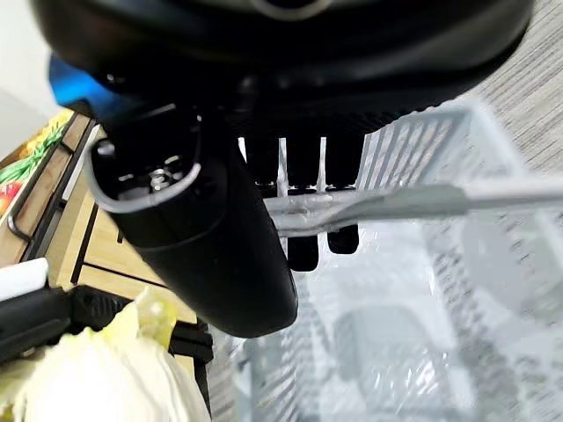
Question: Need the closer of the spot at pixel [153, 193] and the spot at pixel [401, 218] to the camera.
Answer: spot at pixel [153, 193]

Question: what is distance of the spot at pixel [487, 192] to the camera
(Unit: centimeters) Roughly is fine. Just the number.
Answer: 12

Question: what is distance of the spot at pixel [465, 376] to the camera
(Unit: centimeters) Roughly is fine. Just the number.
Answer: 31

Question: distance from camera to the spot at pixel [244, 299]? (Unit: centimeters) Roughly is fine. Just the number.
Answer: 7

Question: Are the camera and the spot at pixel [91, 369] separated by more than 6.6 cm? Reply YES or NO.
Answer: YES

